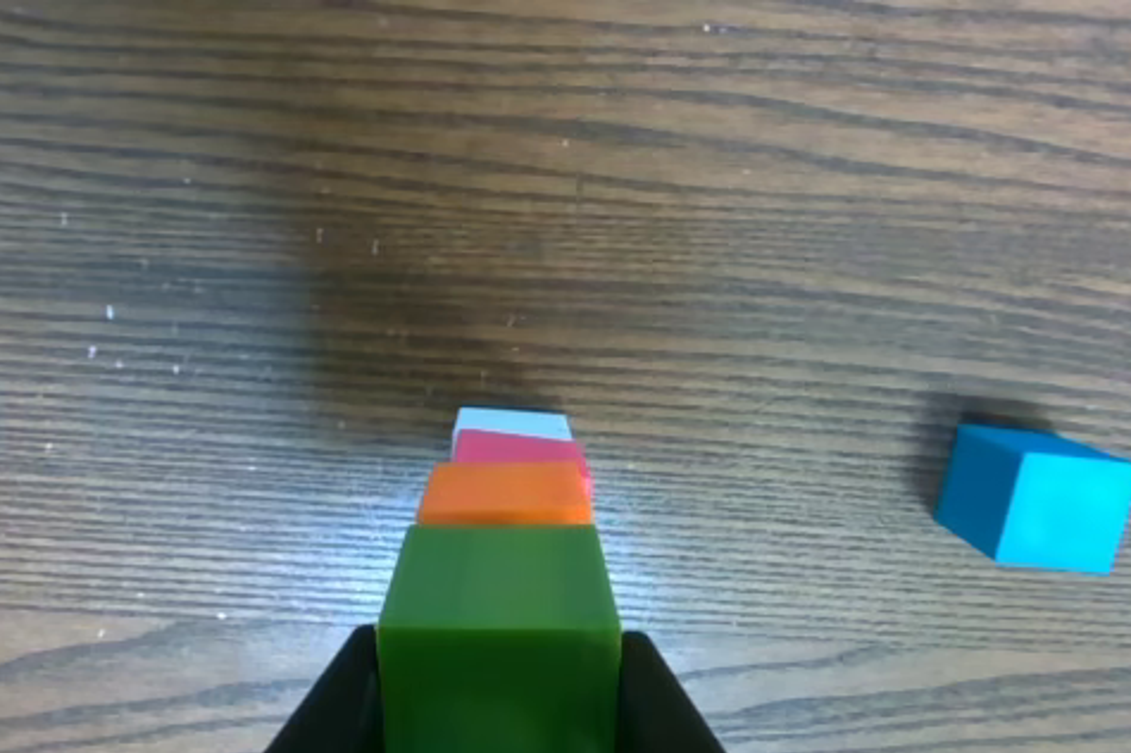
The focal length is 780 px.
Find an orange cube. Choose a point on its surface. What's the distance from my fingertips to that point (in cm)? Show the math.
Where the fingertips would meet: at (504, 668), depth ~ 9.8 cm
Orange cube: at (482, 492), depth ~ 12.4 cm
Forward = object depth - fingertip depth = 12.4 - 9.8 = 2.6 cm
Right of the fingertips ~ -0.3 cm
Down from the fingertips ~ -2.0 cm
Total distance = sqrt(forward**2 + right**2 + down**2) = sqrt(2.6**2 + (-0.3)**2 + (-2.0)**2) = 3.3 cm
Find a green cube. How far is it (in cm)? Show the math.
Position in the image: (496, 623)
Edges: (382, 673), (617, 673)
Size in the image = 617 - 382 = 235 px
True size ~ 2.5 cm
Depth = focal length * true size / size in the image = 780 * 2.5 / 235 = 8.3 cm
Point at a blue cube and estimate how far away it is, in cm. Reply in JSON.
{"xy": [1036, 499], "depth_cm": 16.7}
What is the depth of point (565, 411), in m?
0.190
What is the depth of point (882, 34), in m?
0.170
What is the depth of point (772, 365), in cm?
18.7
